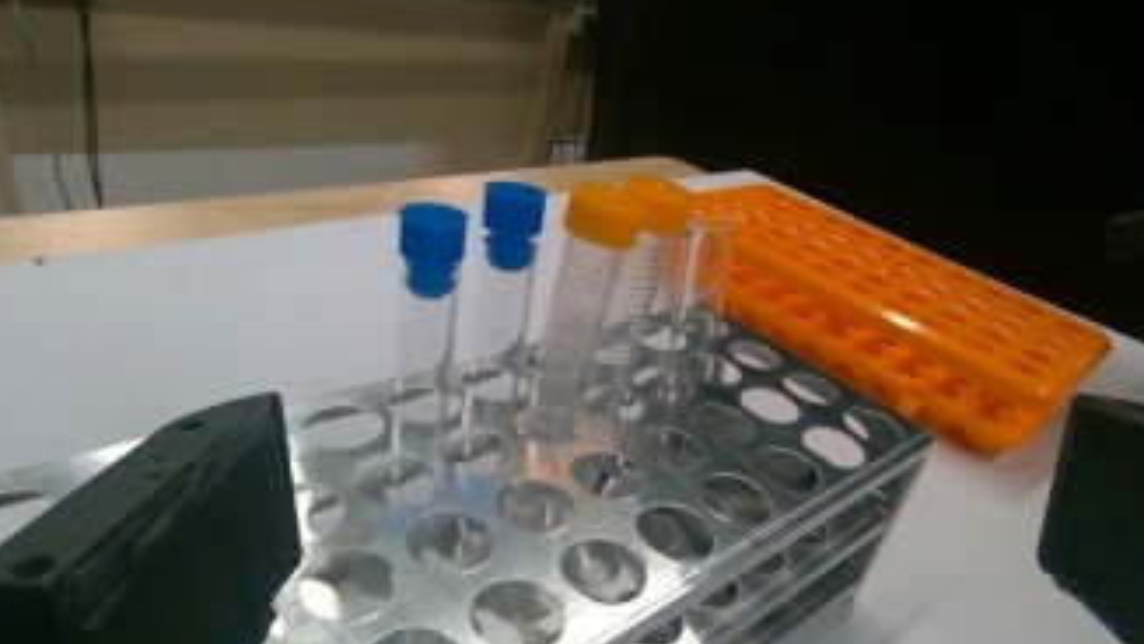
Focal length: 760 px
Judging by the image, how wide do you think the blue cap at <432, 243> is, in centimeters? 1.5 cm.
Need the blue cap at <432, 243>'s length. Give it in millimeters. 21 mm.
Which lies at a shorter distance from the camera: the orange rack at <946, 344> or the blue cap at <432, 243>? The blue cap.
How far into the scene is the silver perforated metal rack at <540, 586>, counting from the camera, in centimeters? 15.8 cm.
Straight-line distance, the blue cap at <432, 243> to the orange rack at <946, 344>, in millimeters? 287 mm.
